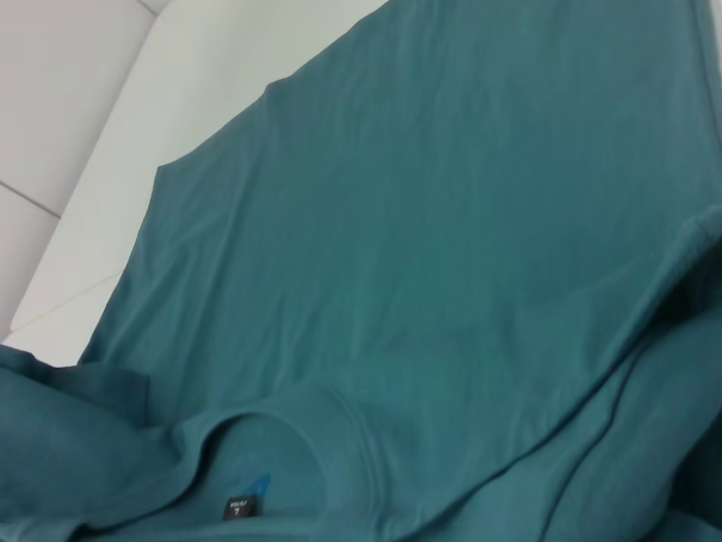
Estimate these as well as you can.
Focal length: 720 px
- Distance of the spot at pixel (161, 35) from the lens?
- about 1090 mm
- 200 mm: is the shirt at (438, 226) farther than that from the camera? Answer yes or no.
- yes
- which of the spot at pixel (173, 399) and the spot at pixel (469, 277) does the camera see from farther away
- the spot at pixel (173, 399)
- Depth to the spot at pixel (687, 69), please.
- about 299 mm
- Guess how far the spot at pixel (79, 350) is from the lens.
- about 664 mm
